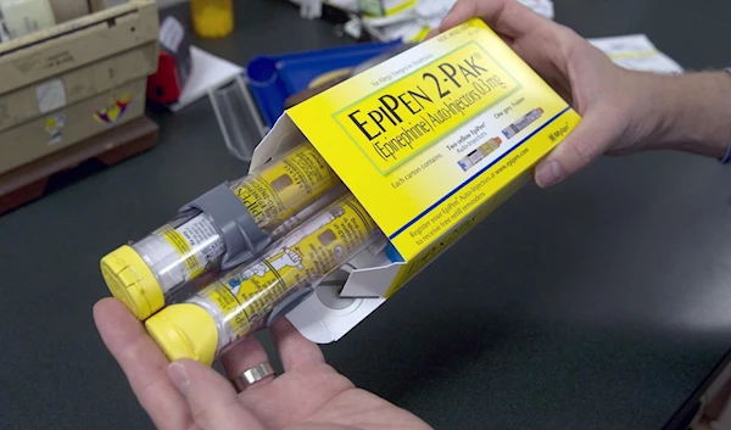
<question>Estimate the camera's range to the yellow cap of auto-injector at (132, 281). Don't use digits.</question>
<answer>Forty-four centimetres</answer>
<question>How long would a straight line from the yellow cap of auto-injector at (132, 281) to the red object in background at (171, 63) be? Don't use digits.</question>
<answer>Twenty-eight centimetres</answer>
<question>For the clear plastic carrier tube at (221, 230) and the white paper at (637, 54), which is farther from the camera?</question>
<answer>The white paper</answer>
<question>Is the point at (307, 359) nearer the camera than the red object in background at (171, 63), or is it the reverse?</question>
<answer>The point at (307, 359)</answer>
